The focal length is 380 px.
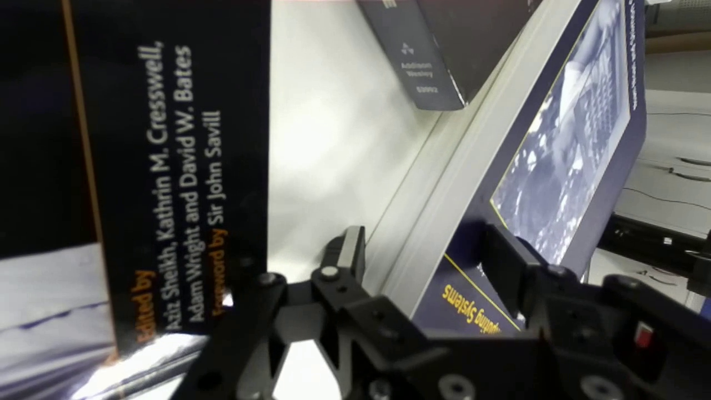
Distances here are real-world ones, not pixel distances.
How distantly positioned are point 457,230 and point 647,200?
111.68 inches

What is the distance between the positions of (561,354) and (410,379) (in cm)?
3.2

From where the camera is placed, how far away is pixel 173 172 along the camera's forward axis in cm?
9.3

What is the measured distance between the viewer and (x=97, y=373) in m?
0.094

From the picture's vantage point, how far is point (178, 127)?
0.090m

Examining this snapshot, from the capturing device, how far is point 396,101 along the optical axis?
0.517 feet

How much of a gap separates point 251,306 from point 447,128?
0.118m

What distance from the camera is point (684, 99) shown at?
7.143ft

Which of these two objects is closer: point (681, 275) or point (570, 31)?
point (570, 31)

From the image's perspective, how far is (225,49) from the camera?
93 mm

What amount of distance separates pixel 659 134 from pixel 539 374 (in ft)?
9.623

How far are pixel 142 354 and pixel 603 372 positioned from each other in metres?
0.107

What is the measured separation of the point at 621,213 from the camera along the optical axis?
2401 mm

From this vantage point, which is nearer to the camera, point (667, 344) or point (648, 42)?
point (667, 344)

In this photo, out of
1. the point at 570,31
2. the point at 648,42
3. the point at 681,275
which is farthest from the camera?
the point at 648,42

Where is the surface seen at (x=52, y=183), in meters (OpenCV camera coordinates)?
(-0.061, -0.003, 0.078)

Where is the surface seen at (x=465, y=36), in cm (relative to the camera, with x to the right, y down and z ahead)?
(4.2, -5.8, 13.7)

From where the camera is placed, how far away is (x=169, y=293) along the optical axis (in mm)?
101

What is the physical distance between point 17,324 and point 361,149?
0.113 m

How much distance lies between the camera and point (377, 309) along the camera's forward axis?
0.311ft

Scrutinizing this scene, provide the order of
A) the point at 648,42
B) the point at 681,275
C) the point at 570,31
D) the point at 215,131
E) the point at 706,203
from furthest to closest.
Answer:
the point at 648,42 → the point at 706,203 → the point at 681,275 → the point at 570,31 → the point at 215,131

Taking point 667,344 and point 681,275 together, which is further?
point 681,275

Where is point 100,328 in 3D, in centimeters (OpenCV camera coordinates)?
(-6.0, 3.1, 9.2)
